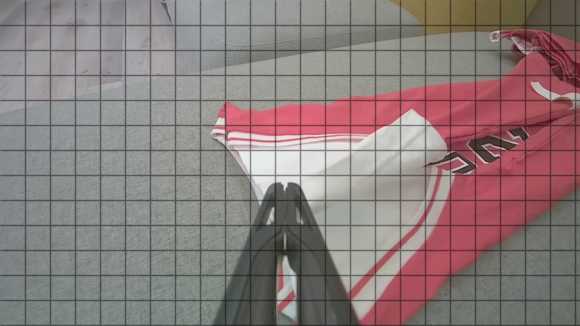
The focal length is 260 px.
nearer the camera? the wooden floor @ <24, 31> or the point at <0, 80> point at <0, 80>
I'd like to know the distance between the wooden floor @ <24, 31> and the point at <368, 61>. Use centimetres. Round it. 191
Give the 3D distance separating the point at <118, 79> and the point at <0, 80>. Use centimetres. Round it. 50
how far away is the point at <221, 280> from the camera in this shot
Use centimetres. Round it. 15
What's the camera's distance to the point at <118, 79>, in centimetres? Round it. 100
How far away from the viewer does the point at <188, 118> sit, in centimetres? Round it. 25
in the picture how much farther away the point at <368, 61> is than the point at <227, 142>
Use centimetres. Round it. 15
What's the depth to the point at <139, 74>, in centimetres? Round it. 103
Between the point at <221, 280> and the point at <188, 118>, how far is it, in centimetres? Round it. 16
